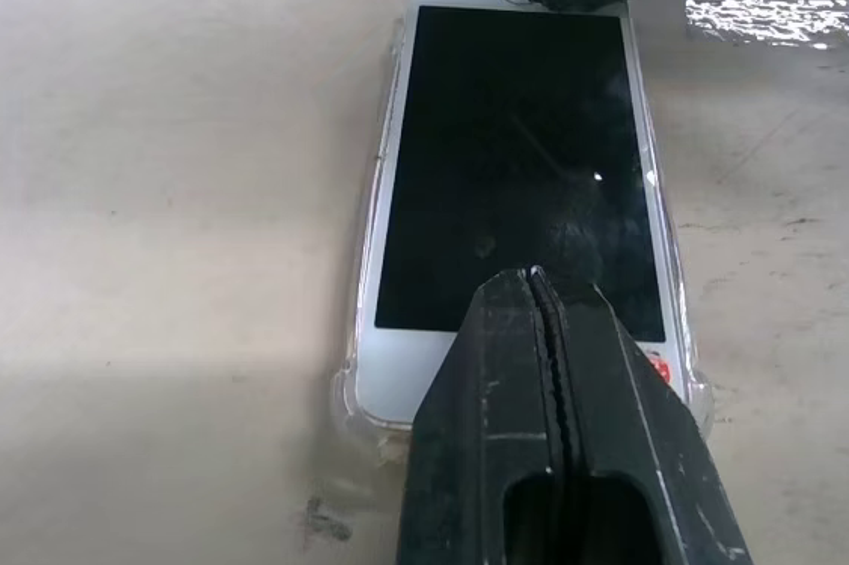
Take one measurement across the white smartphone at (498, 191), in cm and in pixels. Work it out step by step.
Physical size ≈ 6.0 cm
Edge pixels: (371, 204), (658, 176)
Apparent size = √((658 - 371)² + (204 - 176)²) = 288 px
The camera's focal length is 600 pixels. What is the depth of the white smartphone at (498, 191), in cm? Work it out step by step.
Depth = focal length · physical size / apparent size = 600 · 6.0 / 288 = 12.5 cm
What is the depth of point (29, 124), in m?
0.14
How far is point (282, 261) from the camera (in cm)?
11.9
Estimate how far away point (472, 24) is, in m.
0.15
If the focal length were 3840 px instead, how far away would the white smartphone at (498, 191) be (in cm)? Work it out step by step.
Depth = focal length · physical size / apparent size = 3840 · 6.0 / 288 = 80.0 cm
